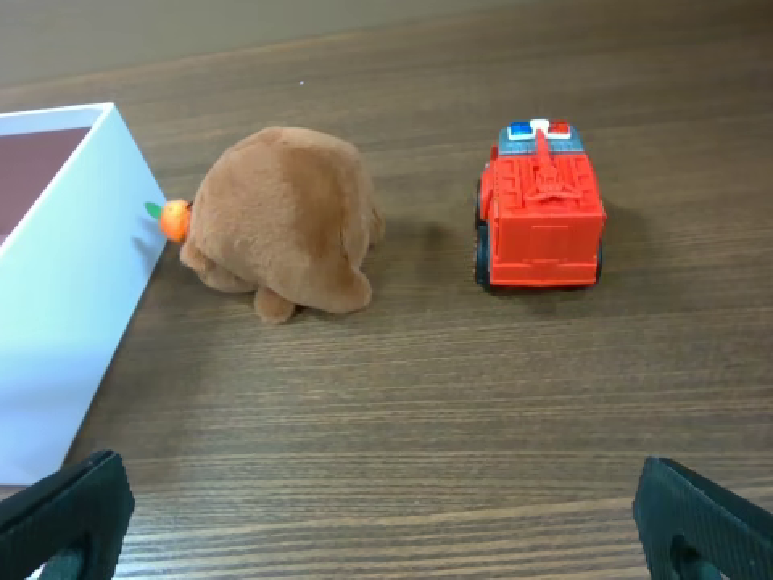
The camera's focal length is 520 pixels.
Estimate the position of the plush with respect to the gripper's fingertips: three numbers x, y, z in centimetres, camera axes x right, y down, z forward.

(-4.6, -6.8, 15.8)

Where would the truck be in the camera's coordinate system (x right, y down, z forward)? Give x, y, z in centimetres.

(7.2, -3.6, 23.4)

